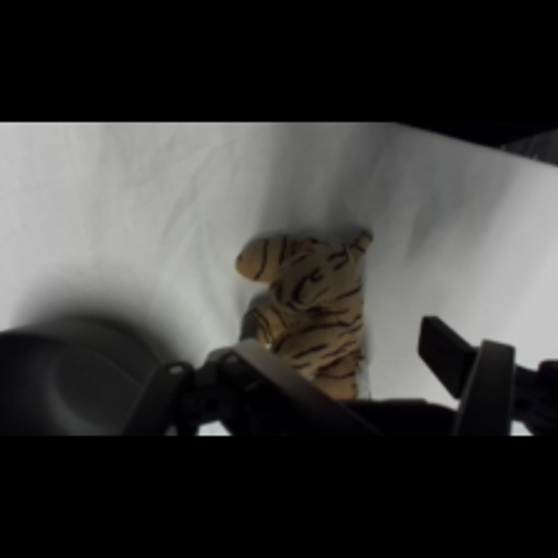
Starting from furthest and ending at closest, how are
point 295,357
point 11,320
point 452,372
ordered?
point 11,320, point 295,357, point 452,372

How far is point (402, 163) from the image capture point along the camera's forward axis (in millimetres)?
204

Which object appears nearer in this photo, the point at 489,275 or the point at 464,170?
the point at 464,170

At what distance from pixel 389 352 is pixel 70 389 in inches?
11.05

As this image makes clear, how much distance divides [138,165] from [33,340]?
0.513ft

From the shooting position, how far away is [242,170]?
0.211 m

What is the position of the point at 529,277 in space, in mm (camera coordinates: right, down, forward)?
(185, -4, 223)

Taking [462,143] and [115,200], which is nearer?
[462,143]

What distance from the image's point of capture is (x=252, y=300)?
0.239 metres

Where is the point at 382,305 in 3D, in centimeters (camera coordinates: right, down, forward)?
(8.0, 1.8, 23.5)

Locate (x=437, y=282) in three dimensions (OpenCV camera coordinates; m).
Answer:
(0.119, 0.000, 0.228)

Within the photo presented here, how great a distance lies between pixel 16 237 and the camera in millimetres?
234

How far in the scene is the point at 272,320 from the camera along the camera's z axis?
0.707ft

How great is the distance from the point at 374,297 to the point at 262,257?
94 mm

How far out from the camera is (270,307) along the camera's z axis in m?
0.221

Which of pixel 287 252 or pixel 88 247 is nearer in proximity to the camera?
pixel 287 252

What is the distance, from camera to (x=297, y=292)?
17.4 centimetres

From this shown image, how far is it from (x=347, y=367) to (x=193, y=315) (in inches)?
5.02

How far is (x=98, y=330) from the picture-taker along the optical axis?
22.1 centimetres

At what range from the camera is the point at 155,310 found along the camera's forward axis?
0.246 m

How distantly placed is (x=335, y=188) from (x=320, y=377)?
13.3 cm

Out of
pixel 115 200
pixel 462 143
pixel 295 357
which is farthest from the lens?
pixel 115 200

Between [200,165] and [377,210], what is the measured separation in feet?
0.423
